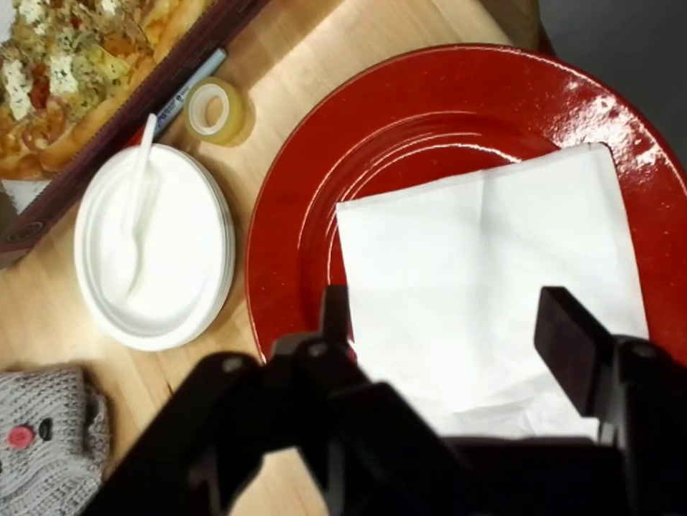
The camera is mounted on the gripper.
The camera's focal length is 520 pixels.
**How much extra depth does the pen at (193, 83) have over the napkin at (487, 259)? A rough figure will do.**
By about 89 millimetres.

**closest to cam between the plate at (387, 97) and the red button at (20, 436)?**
Pretty sure it's the plate.

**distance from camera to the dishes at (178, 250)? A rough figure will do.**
Depth: 392 millimetres.

